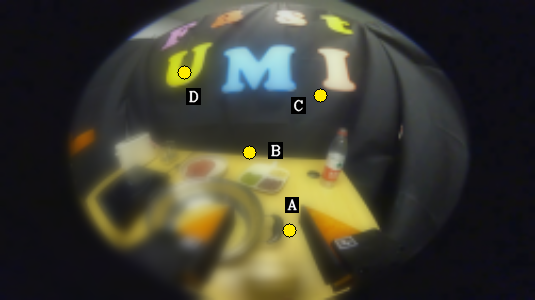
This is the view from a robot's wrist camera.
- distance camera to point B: 28.0in
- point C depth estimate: 21.4in
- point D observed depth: 20.2in
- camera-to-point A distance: 10.6in
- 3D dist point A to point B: 20.3in
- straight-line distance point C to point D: 29.9in
